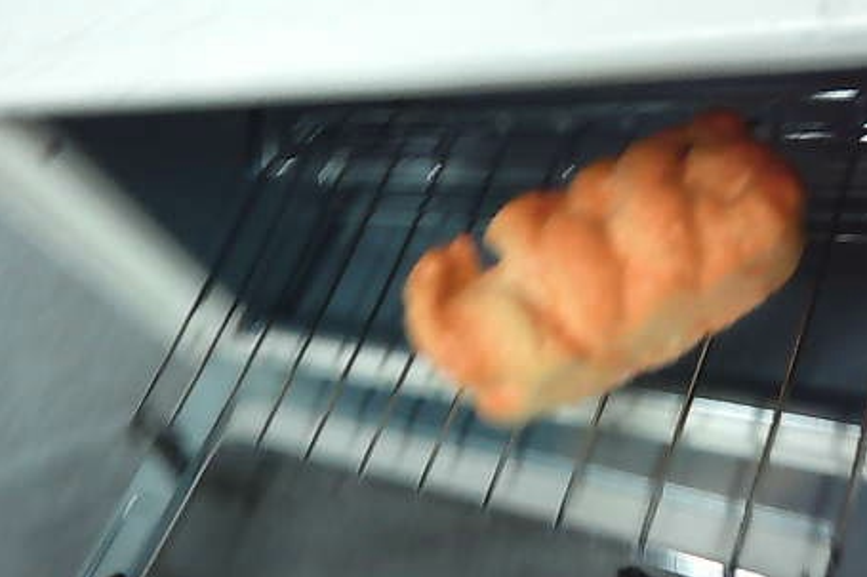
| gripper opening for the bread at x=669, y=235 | 54 mm |
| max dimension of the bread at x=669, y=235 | 101 mm |
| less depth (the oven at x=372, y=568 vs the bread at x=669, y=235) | the bread |
